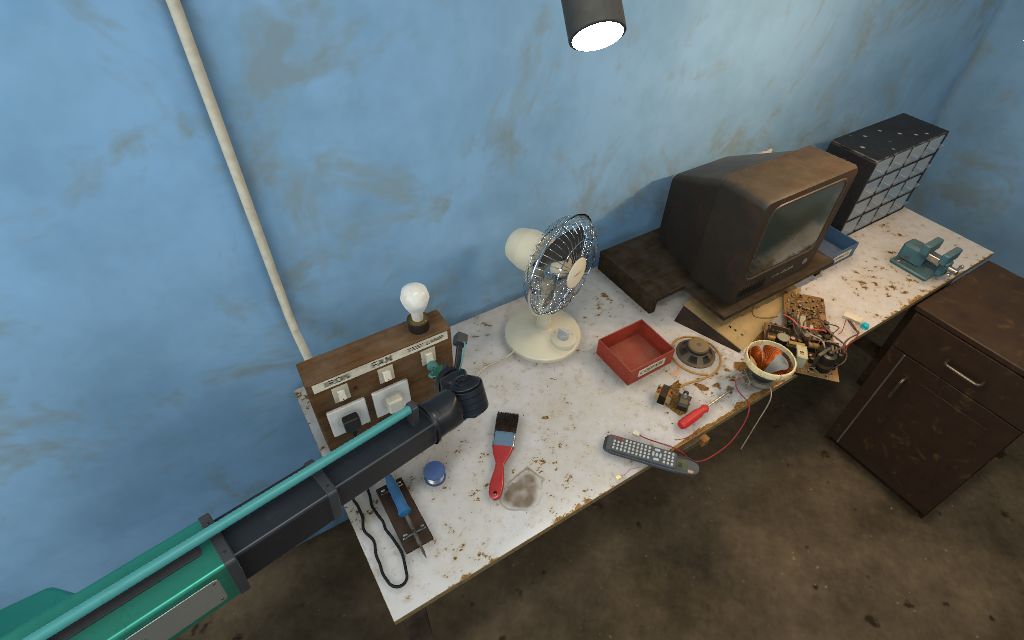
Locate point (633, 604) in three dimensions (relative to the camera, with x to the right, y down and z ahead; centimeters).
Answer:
(38.1, 89.1, 173.3)

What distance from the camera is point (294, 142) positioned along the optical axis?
1.023 metres

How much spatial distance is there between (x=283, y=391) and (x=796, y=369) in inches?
51.75

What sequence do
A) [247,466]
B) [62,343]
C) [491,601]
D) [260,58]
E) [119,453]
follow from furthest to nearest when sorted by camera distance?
[491,601] → [247,466] → [119,453] → [62,343] → [260,58]

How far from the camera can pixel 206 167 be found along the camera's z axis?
96.8 cm

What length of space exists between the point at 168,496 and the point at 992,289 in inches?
96.95

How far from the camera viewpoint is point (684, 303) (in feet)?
5.360

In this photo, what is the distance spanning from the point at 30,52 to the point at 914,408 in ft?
7.632

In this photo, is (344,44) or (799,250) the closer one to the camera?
(344,44)

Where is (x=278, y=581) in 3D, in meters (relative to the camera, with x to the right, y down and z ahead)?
(-0.743, 0.832, 1.760)

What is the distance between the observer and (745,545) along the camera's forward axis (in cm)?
187.3

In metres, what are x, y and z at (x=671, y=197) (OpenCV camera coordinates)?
(0.467, -0.359, 1.621)

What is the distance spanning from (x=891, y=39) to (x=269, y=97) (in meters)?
2.045

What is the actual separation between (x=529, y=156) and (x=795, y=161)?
699mm

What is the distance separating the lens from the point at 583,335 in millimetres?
1532

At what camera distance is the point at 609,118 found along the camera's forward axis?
1.414m

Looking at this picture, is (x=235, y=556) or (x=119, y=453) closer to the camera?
(x=235, y=556)

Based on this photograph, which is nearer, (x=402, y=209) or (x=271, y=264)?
(x=271, y=264)

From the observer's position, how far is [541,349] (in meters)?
1.461

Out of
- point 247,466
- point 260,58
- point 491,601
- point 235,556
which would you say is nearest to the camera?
point 235,556

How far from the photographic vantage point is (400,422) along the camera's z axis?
0.975 metres

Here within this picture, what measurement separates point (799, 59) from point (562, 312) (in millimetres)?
1074

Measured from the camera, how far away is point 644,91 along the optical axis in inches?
55.99
